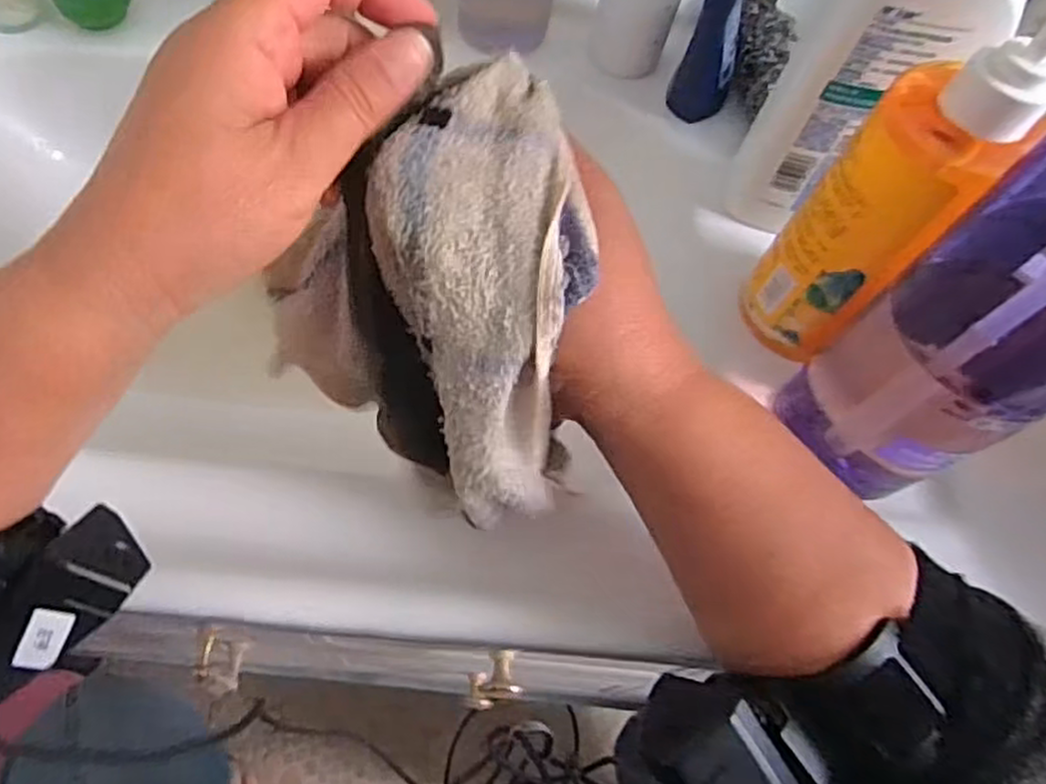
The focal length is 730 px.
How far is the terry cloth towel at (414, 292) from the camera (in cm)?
24.6
